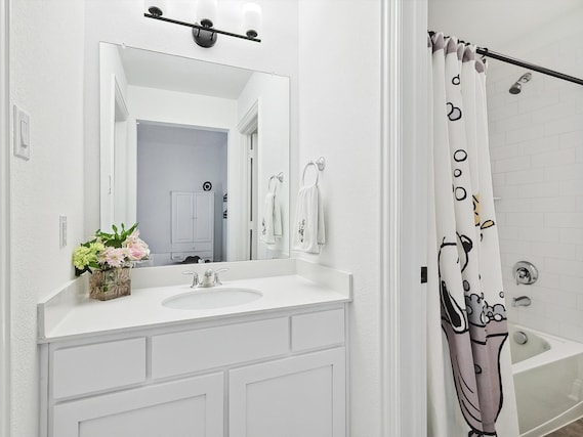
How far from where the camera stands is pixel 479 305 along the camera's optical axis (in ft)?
4.13

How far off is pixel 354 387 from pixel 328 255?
0.58 metres

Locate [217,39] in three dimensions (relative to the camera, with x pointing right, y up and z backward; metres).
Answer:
(-0.40, 0.97, -1.71)

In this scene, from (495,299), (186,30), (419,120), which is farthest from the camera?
(186,30)

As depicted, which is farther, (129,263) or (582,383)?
(582,383)

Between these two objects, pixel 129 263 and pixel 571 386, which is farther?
pixel 571 386

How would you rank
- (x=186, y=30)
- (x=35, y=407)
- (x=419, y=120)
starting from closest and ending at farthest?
(x=35, y=407) → (x=419, y=120) → (x=186, y=30)

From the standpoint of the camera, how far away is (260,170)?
6.00 ft

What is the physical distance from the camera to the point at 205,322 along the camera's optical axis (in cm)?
111

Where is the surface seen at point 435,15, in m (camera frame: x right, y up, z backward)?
(0.95, 1.34, -2.06)

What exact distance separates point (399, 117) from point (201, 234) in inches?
45.3

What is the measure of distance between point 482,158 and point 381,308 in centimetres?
81

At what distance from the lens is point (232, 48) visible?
68.6 inches

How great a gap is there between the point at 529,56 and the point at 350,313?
7.25 feet

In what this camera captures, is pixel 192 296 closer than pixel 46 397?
No

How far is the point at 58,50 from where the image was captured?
1093 mm

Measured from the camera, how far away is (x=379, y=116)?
1155 millimetres

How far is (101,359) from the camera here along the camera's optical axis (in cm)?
98

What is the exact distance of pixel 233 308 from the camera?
1198 mm

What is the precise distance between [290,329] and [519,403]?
1313 mm

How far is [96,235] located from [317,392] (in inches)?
44.9

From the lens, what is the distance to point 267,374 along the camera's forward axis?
1188 millimetres

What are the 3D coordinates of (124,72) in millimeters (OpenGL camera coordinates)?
(-821, 720, -1558)
